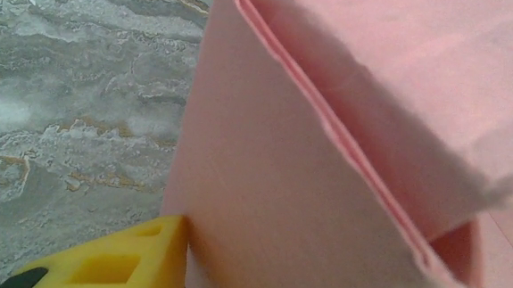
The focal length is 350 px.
- Of the two upright gridlines in a rule-of-thirds overlay, which one, right or left, is more distant from the paper box at [345, 146]?
- left
- Right or left: which direction should I push the paper box at [345, 146] to widen its gap from the photo's centre line?
- right
